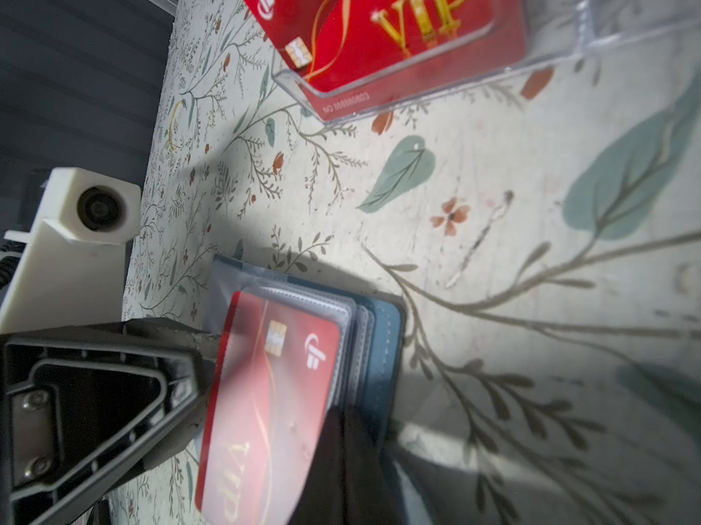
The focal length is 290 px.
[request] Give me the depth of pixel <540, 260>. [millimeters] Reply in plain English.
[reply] The range from the camera to pixel <540, 260> is 70 mm.
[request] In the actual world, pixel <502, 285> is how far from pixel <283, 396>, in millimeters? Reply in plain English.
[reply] From pixel <502, 285> to pixel <283, 396> it is 78 mm.
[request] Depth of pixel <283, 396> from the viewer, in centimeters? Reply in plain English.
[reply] From where the picture was taken, pixel <283, 396> is about 10.4 cm away.
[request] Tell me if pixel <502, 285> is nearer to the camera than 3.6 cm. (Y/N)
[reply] N
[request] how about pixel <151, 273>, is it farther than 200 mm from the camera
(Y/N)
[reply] Y
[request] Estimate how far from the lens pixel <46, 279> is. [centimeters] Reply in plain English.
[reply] The camera sees pixel <46, 279> at a depth of 13.0 cm.
